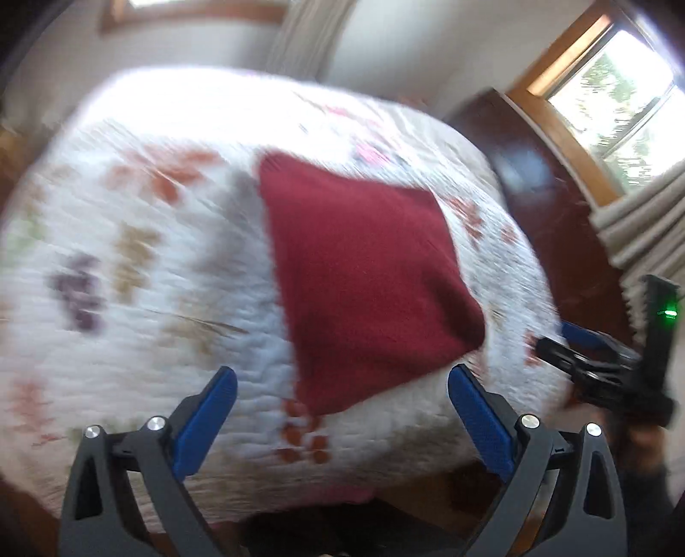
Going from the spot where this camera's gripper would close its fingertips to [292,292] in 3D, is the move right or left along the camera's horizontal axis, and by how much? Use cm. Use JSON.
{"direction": "left", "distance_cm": 4.2}

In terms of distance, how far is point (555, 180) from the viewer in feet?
2.83

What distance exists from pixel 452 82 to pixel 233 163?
6.906ft

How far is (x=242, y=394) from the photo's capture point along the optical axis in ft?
0.73

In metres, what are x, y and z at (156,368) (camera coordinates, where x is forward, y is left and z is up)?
(0.201, 0.181, -0.074)

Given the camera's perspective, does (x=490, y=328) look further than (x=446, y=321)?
Yes

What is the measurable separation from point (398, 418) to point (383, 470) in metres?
0.15

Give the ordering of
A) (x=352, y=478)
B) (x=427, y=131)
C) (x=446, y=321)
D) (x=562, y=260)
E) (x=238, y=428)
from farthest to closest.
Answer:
(x=427, y=131), (x=562, y=260), (x=352, y=478), (x=446, y=321), (x=238, y=428)

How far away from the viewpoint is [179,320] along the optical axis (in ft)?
0.73

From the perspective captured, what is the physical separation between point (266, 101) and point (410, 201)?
2.848 feet

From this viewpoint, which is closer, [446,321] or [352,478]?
[446,321]

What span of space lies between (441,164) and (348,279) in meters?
0.96

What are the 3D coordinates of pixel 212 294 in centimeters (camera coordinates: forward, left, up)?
(25.0, 13.5, -0.2)

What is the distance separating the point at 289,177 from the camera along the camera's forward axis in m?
0.27

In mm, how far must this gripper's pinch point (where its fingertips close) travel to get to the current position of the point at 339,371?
85

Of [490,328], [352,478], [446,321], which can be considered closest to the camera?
[446,321]

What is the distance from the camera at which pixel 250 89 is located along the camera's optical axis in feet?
2.60

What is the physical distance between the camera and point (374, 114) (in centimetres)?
99.0

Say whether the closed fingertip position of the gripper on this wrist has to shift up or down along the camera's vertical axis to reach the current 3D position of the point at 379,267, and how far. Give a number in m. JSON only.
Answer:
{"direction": "up", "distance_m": 0.058}

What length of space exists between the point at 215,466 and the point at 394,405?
0.670 feet

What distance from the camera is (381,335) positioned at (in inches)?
9.01

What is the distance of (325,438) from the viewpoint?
23.7cm

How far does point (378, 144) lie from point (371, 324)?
87.0 centimetres

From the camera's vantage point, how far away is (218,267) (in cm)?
26.3

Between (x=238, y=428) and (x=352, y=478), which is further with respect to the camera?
(x=352, y=478)

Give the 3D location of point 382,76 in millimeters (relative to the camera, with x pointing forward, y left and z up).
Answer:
(1453, -297, 1602)

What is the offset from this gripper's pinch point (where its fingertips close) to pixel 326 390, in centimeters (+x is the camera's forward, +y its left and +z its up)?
(7.7, 1.4, -4.7)
